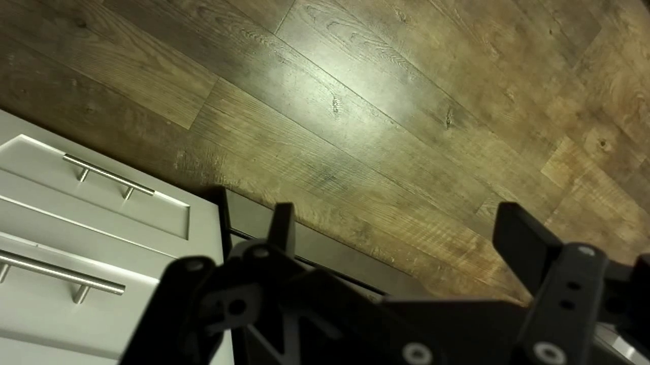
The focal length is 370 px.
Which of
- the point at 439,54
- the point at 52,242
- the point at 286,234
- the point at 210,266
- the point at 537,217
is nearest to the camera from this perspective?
the point at 210,266

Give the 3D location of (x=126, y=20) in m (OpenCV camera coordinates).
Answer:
(-0.427, -0.348, 0.795)

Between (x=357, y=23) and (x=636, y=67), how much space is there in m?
1.034

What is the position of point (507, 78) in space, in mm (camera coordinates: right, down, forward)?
(546, -319, 1132)

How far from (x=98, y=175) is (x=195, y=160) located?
0.897 feet

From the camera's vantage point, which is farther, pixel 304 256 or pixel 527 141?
pixel 527 141

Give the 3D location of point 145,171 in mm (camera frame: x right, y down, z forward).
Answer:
(-442, -31, 910)

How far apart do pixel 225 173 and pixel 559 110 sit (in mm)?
1094

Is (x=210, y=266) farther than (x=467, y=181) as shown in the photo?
No

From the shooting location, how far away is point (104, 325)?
0.404 meters

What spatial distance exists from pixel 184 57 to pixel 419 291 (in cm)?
93.0

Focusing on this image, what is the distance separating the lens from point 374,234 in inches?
46.85

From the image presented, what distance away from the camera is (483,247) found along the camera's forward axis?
4.477ft

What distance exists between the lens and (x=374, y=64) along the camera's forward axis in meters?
0.993

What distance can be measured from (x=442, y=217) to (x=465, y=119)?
1.089ft

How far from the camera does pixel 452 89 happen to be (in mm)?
1090

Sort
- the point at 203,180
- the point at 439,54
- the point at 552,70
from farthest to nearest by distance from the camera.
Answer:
the point at 552,70, the point at 439,54, the point at 203,180

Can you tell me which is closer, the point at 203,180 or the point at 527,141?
the point at 203,180

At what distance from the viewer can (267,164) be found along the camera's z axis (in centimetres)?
99.9

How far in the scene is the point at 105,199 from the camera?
2.045 ft

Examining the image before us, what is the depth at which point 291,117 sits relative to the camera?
38.40 inches

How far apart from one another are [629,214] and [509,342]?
1.940m

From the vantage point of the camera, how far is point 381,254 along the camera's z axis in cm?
122.8
